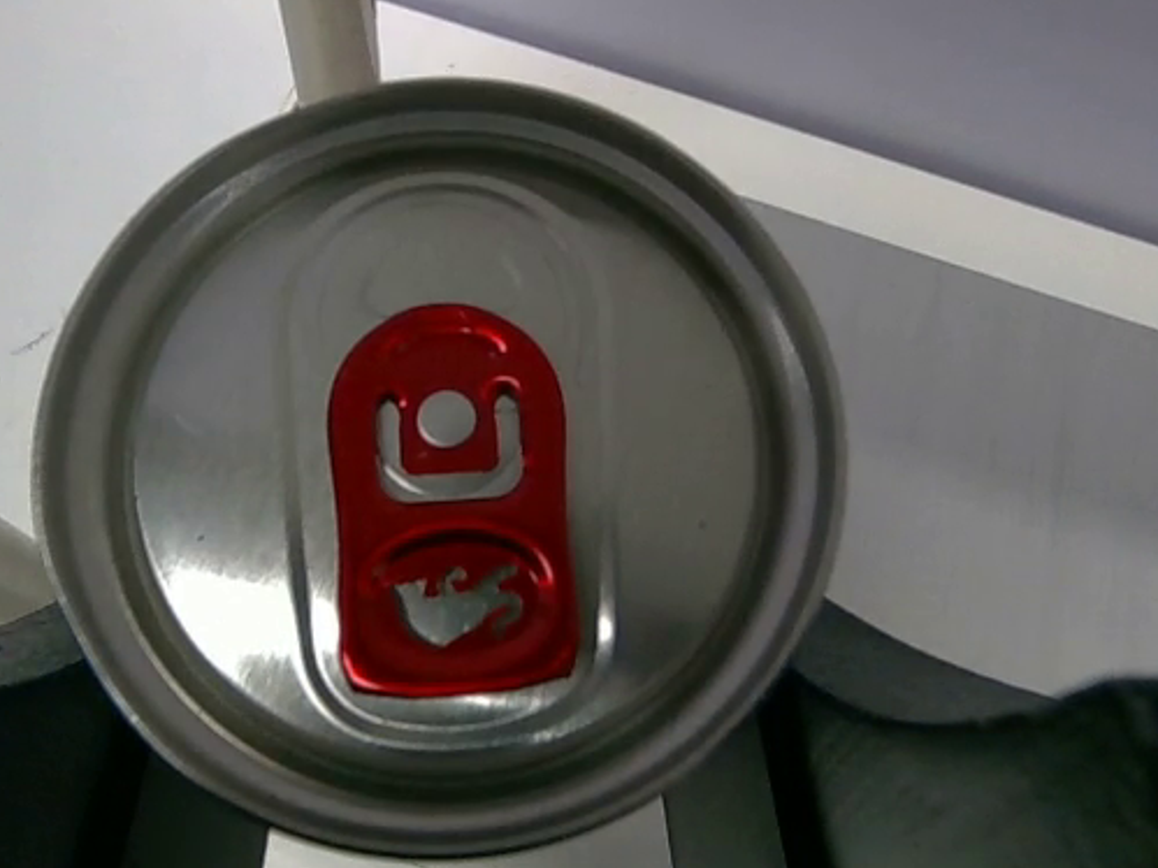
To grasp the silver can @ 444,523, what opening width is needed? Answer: The silver can @ 444,523 has a width of 66mm.
